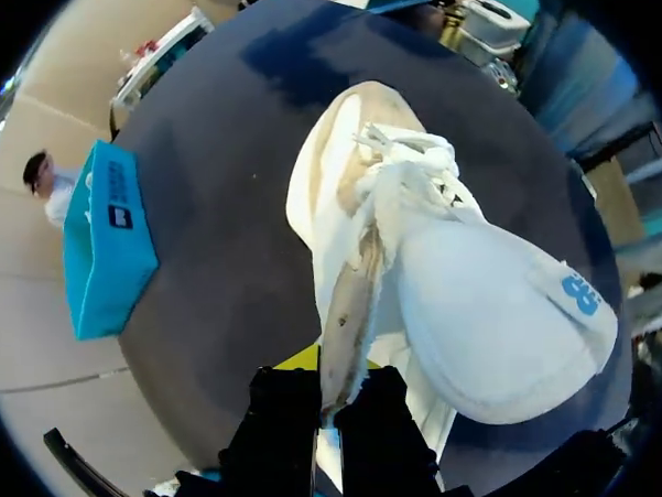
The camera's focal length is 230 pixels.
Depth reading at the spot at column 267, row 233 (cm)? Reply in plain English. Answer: From where the picture was taken, the spot at column 267, row 233 is about 29.0 cm away.
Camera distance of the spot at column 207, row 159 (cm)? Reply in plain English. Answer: From the lens, the spot at column 207, row 159 is about 33.4 cm away.
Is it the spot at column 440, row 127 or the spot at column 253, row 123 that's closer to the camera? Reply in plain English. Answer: Between the spot at column 440, row 127 and the spot at column 253, row 123, the one that comes first in depth is the spot at column 440, row 127.
